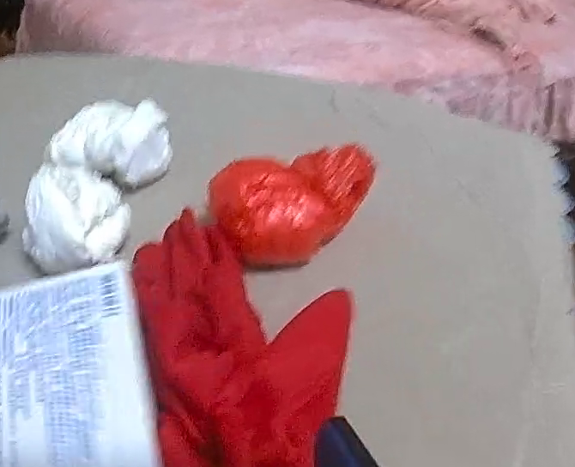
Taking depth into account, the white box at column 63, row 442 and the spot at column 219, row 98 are thirty-four centimetres apart.
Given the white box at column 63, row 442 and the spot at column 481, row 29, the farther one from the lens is the spot at column 481, row 29.
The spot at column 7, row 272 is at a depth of twenty-three centimetres.
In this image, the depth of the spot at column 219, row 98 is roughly forty-one centimetres.
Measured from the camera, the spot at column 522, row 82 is eighty-eight centimetres away.
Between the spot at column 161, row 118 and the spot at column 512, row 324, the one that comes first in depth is the spot at column 512, row 324.
